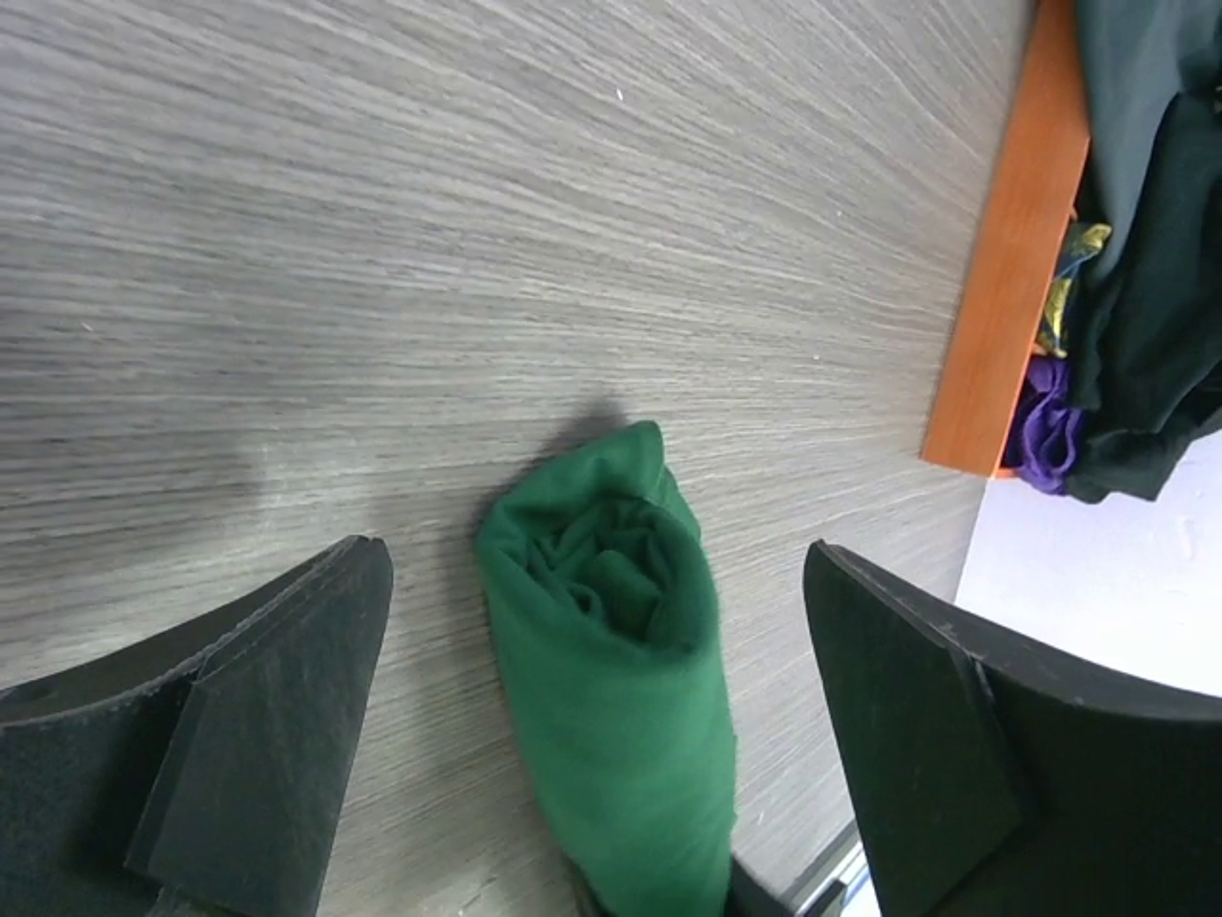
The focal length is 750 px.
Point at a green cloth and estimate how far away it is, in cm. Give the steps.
Pixel: (592, 558)
Edge pixels: (510, 706), (720, 659)
Apparent span = sqrt((720 - 510)^2 + (706 - 659)^2) = 215 px
Real span: about 6.1 cm
Distance = focal length * real span / apparent span = 750 * 6.1 / 215 = 21.3 cm
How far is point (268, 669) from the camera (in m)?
0.096
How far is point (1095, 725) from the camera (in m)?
0.062
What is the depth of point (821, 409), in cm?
36.7
